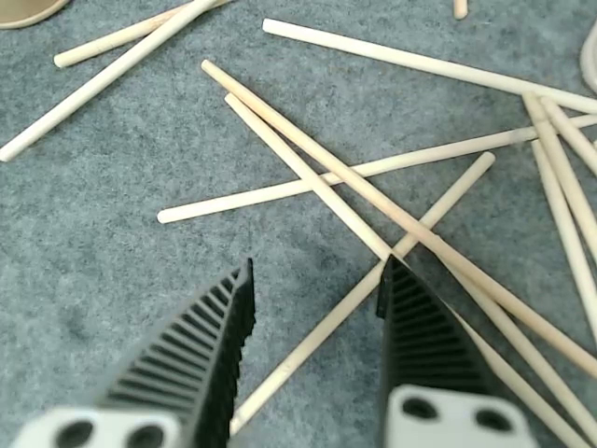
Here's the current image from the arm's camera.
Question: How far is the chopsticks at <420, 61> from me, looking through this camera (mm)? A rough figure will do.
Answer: 171 mm

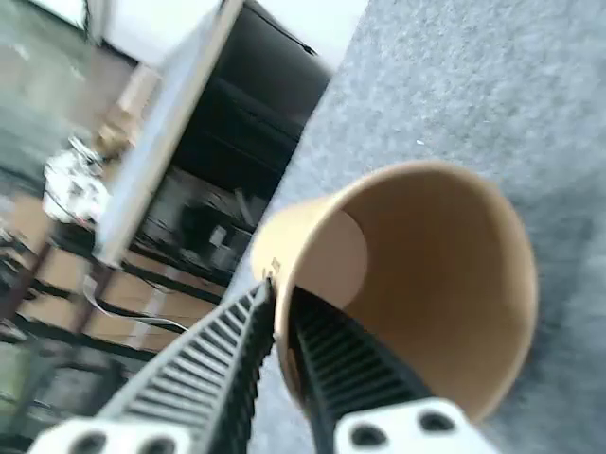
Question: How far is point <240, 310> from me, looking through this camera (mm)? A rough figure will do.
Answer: 111 mm

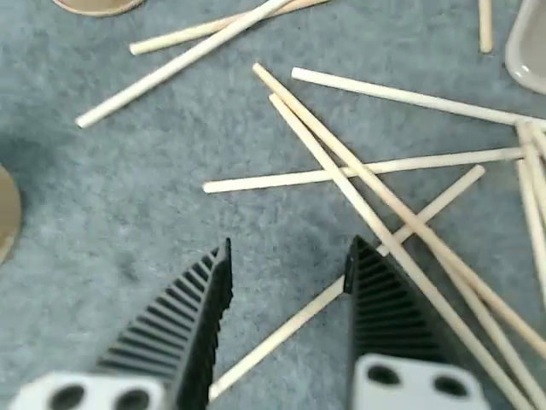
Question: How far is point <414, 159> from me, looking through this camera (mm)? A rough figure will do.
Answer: 184 mm

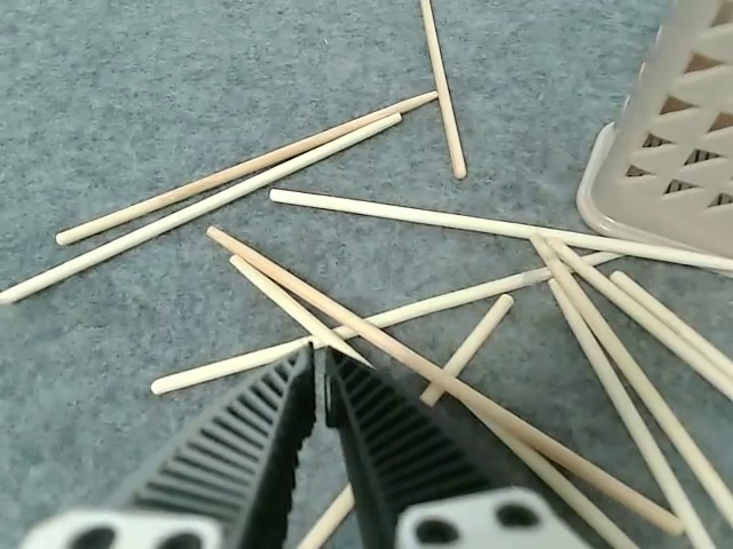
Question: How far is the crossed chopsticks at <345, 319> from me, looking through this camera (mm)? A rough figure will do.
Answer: 185 mm

